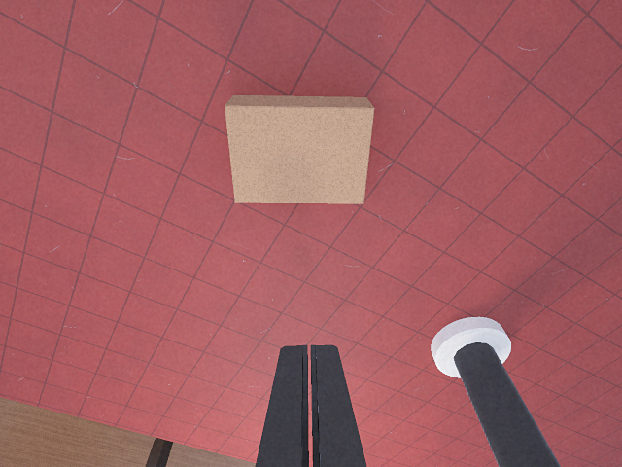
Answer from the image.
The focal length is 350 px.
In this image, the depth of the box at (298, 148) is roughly 262 mm.
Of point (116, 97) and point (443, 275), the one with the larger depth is point (443, 275).
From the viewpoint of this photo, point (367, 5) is 248 mm away.
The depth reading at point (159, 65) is 265 mm.
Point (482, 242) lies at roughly 358 mm from the camera.
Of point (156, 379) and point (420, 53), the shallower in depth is point (420, 53).
